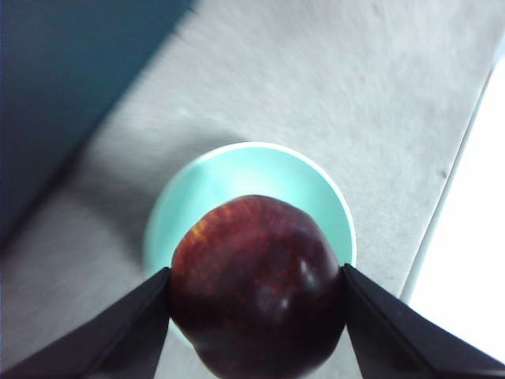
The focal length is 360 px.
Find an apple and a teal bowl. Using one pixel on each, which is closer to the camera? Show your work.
Apple: at (256, 280), depth ≈ 9.9 cm
Teal bowl: at (235, 170), depth ≈ 24.8 cm
Depths: 9.9 < 24.8
Closer: apple
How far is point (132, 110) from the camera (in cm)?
26.0
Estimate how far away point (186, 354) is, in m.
0.237
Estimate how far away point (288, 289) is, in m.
0.099
